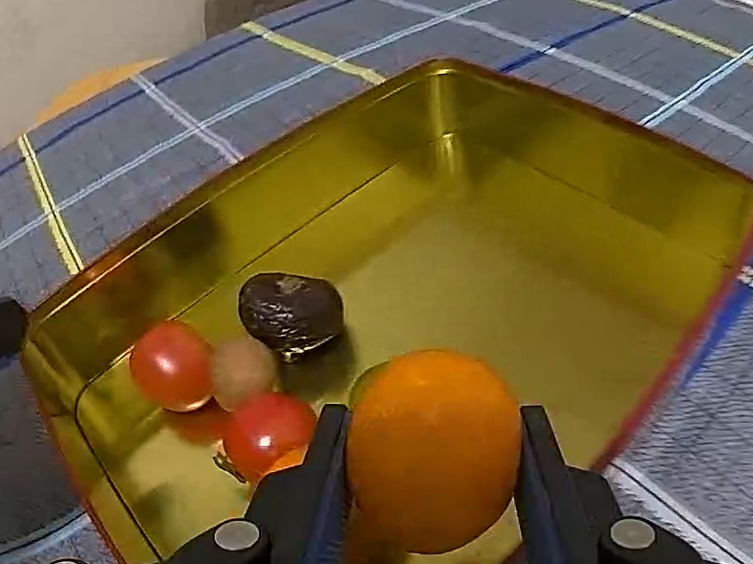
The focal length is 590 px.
1. Suppose I mirror this picture across its horizontal axis. Would the red tomato at pixel <171, 357> then appear on the right or left?
A. left
B. right
A
2. Reading the picture like a line of English text, which of the red tomato at pixel <171, 357> or the orange at pixel <432, 448> would you reach last?
A. the red tomato
B. the orange
B
